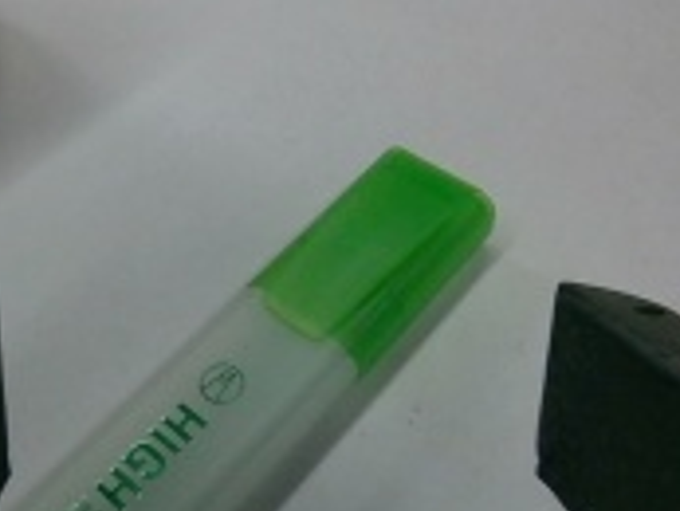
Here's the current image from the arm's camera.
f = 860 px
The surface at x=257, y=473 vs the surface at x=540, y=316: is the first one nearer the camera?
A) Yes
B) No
A)
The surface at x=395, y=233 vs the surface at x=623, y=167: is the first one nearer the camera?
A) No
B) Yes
B)
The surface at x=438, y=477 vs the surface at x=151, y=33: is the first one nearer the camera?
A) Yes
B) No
A)
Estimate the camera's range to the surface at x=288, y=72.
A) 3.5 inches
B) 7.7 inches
B)
